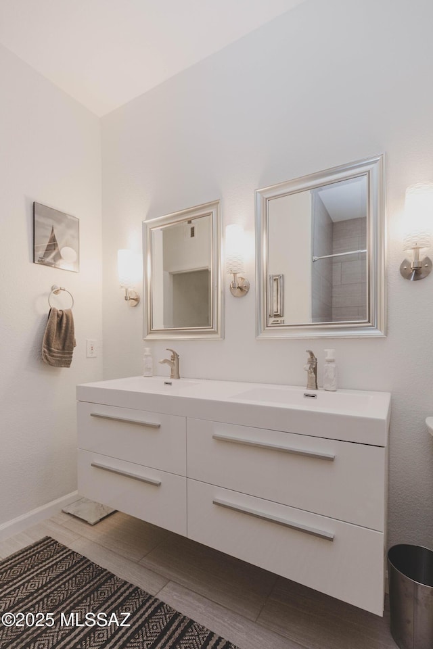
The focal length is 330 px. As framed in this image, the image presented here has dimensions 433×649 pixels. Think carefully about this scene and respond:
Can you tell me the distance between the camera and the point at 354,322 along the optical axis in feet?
4.69

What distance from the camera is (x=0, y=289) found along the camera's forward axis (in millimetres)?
1733

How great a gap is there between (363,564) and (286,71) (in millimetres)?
2047

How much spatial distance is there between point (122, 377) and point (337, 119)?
6.21ft

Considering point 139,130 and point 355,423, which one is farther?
point 139,130

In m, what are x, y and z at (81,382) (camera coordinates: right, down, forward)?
(-0.90, 0.39, 2.20)

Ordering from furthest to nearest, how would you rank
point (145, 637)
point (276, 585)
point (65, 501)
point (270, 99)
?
1. point (65, 501)
2. point (270, 99)
3. point (276, 585)
4. point (145, 637)

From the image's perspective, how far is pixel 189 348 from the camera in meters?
1.92

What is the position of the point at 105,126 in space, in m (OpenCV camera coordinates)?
(-0.78, -1.39, 2.32)

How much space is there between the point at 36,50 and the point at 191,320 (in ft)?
5.57

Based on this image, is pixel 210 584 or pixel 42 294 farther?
pixel 42 294

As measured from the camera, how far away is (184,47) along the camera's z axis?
5.92 feet

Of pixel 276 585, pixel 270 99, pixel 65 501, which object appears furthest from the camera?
pixel 65 501

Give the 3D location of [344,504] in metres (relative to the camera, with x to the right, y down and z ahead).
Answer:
(0.38, 0.53, 0.97)

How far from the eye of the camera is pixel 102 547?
162 cm

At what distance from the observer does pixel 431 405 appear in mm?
1281

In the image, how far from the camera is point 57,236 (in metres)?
2.02

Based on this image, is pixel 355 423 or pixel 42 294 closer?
pixel 355 423

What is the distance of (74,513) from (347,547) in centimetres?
161

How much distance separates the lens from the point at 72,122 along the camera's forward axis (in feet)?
7.00

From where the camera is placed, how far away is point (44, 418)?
1.95m

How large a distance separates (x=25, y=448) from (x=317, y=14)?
2.65 meters

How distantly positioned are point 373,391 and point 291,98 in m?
1.43
